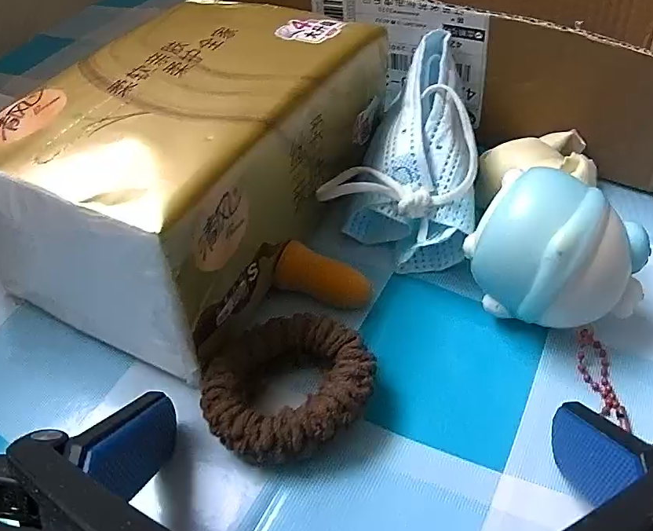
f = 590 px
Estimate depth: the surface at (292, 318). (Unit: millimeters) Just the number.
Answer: 161
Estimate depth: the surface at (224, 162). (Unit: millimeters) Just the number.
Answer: 138
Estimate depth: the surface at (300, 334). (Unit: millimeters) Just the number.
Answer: 159
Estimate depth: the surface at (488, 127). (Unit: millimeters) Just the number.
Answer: 232
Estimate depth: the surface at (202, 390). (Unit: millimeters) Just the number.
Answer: 145
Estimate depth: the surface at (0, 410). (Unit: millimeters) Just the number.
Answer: 153
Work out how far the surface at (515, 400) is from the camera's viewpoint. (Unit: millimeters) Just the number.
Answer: 155
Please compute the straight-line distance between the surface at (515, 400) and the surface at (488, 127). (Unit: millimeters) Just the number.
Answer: 124
